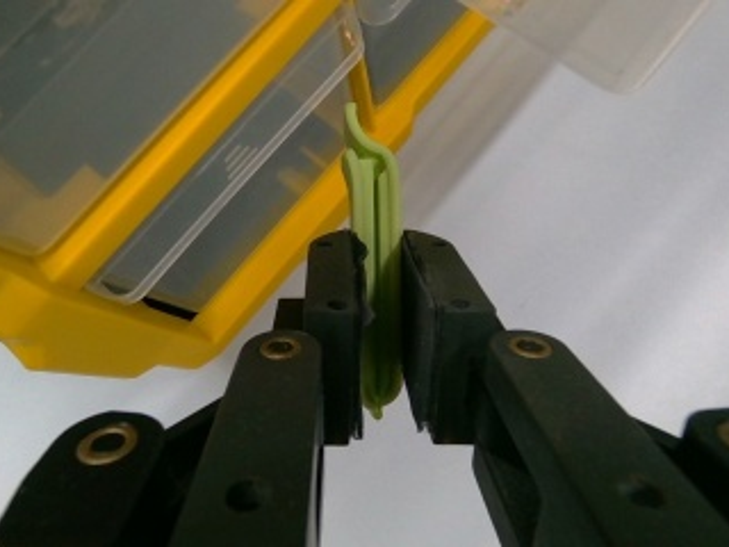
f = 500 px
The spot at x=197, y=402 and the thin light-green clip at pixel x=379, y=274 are 6.7 inches apart.
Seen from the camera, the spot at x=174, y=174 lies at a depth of 5.4 inches.
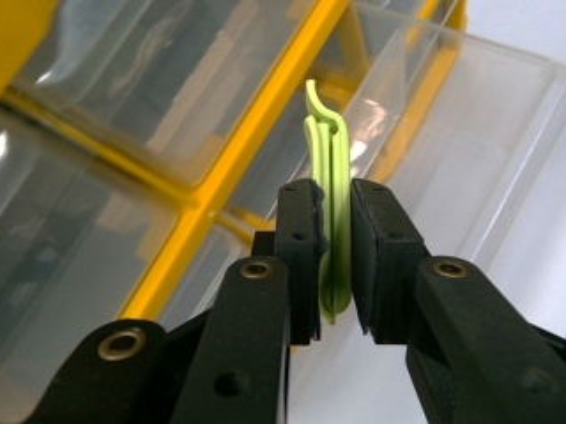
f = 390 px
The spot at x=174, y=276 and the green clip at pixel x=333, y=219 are 3.3 inches apart.
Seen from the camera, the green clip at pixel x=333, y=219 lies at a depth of 4.0 inches.
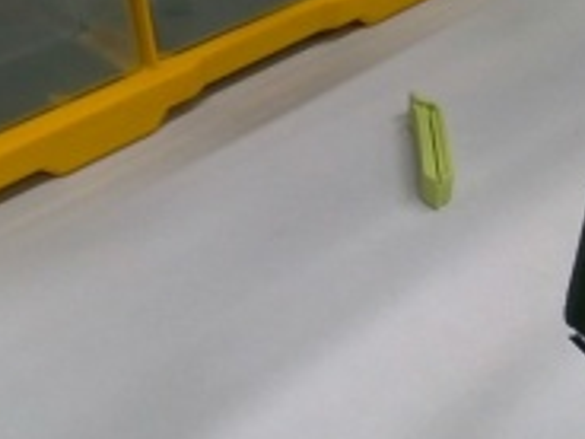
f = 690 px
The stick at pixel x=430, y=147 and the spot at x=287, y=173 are 2.2 inches apart.
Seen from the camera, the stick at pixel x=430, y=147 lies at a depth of 10.8 inches.
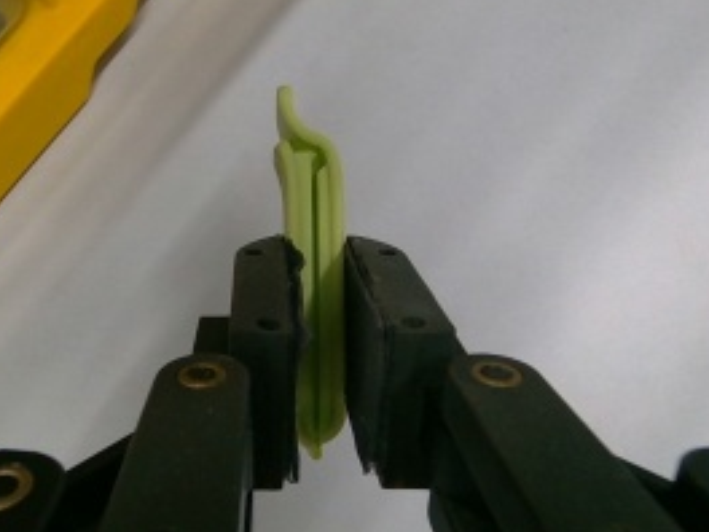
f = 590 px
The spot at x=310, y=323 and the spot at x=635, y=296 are 4.0 inches apart.
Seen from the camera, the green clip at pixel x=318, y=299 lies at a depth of 3.8 inches.
